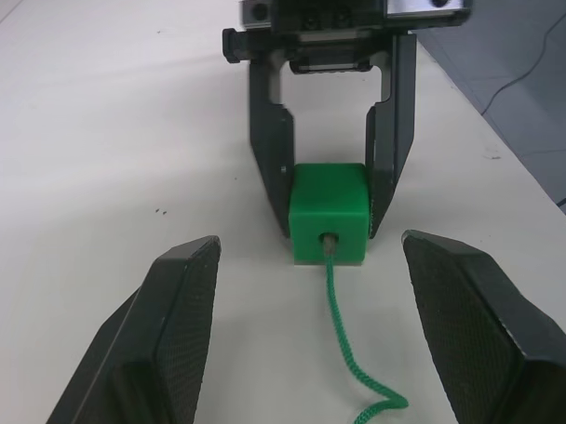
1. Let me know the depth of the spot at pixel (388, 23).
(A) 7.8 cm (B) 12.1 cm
(B)
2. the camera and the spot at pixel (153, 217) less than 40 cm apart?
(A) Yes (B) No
(A)
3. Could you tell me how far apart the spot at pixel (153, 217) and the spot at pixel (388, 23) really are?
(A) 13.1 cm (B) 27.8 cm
(A)
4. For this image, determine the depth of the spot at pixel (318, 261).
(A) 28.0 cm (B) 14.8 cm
(B)
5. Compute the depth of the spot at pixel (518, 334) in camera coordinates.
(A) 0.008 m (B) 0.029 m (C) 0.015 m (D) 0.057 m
(D)
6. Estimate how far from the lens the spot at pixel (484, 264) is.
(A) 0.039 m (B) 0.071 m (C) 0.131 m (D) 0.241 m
(B)
